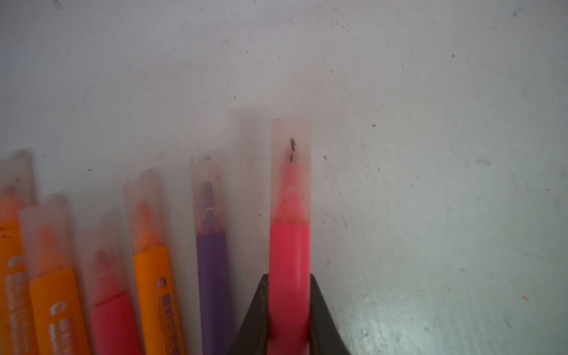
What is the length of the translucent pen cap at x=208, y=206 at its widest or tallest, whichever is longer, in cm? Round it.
approximately 4 cm
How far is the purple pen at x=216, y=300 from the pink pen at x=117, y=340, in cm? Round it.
approximately 5 cm
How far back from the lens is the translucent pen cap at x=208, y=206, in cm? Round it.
approximately 11 cm
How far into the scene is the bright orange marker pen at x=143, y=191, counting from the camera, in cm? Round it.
approximately 12 cm
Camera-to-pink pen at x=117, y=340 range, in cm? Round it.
approximately 10 cm
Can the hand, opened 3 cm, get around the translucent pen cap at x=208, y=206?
yes
